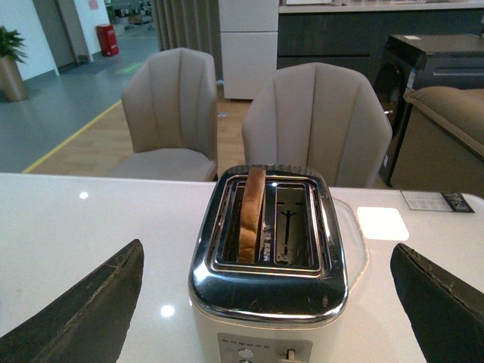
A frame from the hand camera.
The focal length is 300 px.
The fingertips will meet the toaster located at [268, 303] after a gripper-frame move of 0.014 m to the right, 0.143 m down and 0.093 m forward.
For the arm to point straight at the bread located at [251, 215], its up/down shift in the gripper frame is 0.118 m down.
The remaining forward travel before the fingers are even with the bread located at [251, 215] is 0.184 m.
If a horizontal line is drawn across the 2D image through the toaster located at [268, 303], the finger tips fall above it.
